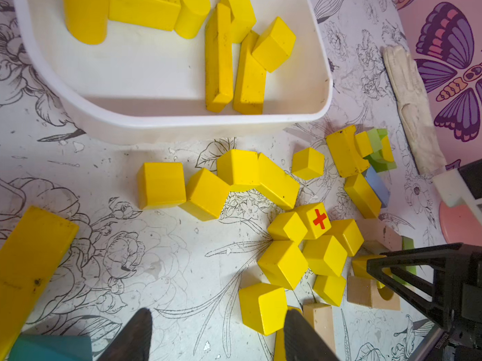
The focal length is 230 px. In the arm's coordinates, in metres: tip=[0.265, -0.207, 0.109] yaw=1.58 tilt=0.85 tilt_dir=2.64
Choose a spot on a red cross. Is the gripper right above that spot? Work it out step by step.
Red cross: pixel (319, 217)
Spot straight below the gripper: (157, 290)
Offset right in the image ~ 0.156 m
Offset up in the image ~ 0.059 m
Image right, in the arm's axes = (cos(yaw), sin(yaw)) = (cos(1.58), sin(1.58)) = (-0.009, 1.000)
Image up, in the arm's axes = (-sin(yaw), cos(yaw)) = (-1.000, -0.009)
Move = offset right * image right + offset up * image up = 0.156 * (-0.009, 1.000) + 0.059 * (-1.000, -0.009) = (-0.060, 0.155) m
Target = tip + move = (0.265, -0.207) + (-0.060, 0.155) = (0.205, -0.052) m
Distance to move = sqrt((-0.060)**2 + 0.155**2) = 0.166 m
Lined up (within 0.02 m)? 0.166 >= 0.02, so no
